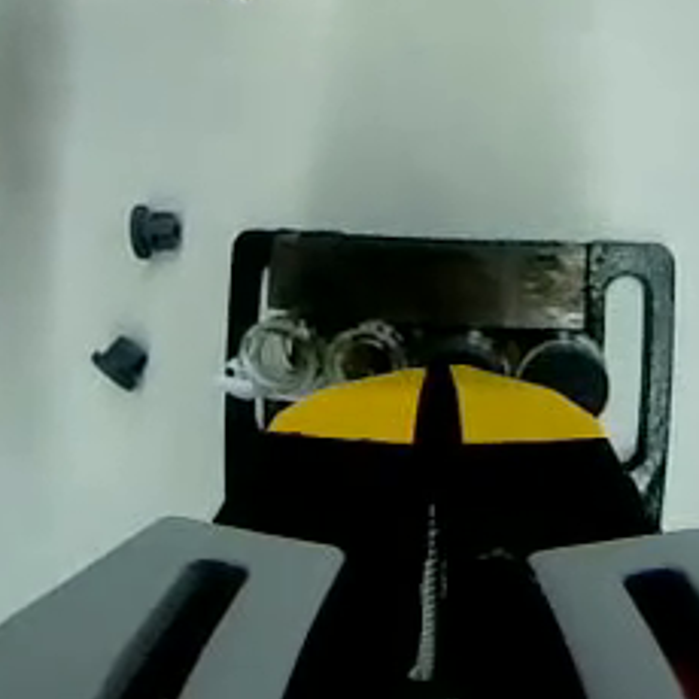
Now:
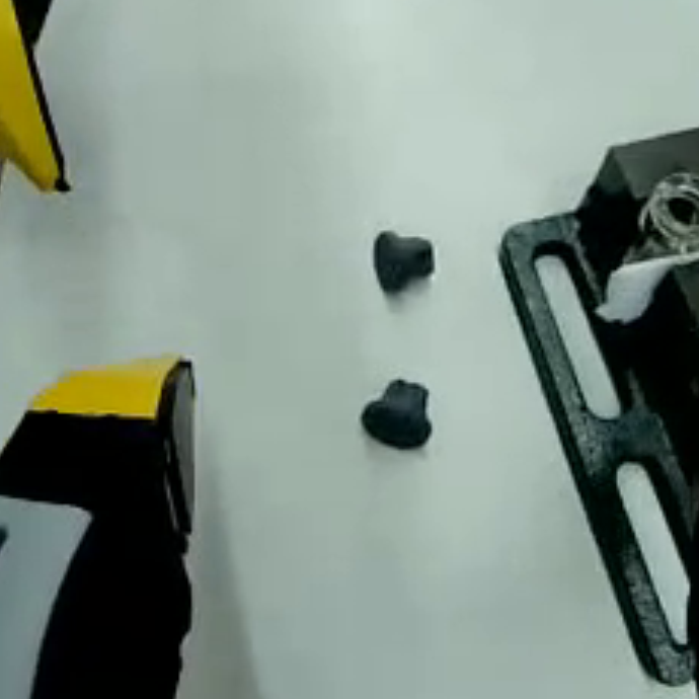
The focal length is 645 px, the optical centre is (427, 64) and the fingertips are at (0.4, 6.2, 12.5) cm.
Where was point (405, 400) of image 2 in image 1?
[123, 356]
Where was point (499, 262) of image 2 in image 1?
[231, 257]
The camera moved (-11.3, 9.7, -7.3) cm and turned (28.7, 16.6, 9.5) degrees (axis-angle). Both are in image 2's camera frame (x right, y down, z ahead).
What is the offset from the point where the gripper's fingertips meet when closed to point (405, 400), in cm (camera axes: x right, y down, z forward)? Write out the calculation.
Match in image 1: (123, 356)
Lens distortion: too large to triangulate
Depth: about 15.0 cm
Right of the camera: about -0.6 cm
Down from the camera: about 8.6 cm
Offset = (right, down, depth) - fingertips = (-0.6, 8.6, 15.0) - (0.4, 6.2, 12.5) = (-1.0, 2.4, 2.5) cm
Between the fingers? no
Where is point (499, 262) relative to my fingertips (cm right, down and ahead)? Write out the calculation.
Match in image 1: (231, 257)
Lens distortion: significant, but it mostly cancels in the depth
Corrected for the turn = (231, 257) rotated by (-28.7, -16.6, -9.5) degrees = (-52, 890)
Shift in y = 890 - 262 = 628 px
Pixels from centre = 890 - 64 = 826 px
Depth = (focal length * move down - pixels from centre * move ahead) / shift = (645 * 9.7 - 826 * (-7.3)) / 628 = (6256.5 - (-6029.8)) / 628 = 12286.3 / 628 = 19.6 cm
Right of the camera: about 2.3 cm
Down from the camera: about 6.3 cm
Offset = (right, down, depth) - fingertips = (2.3, 6.3, 19.6) - (0.4, 6.2, 12.5) = (1.9, 0.1, 7.1) cm
Between the fingers? no
